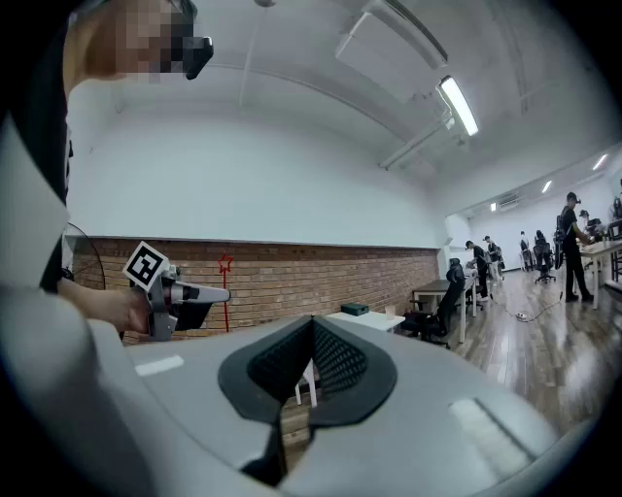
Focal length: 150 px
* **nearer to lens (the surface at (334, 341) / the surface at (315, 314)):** the surface at (334, 341)
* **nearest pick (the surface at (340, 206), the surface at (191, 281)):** the surface at (191, 281)
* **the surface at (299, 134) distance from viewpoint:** 1508 millimeters
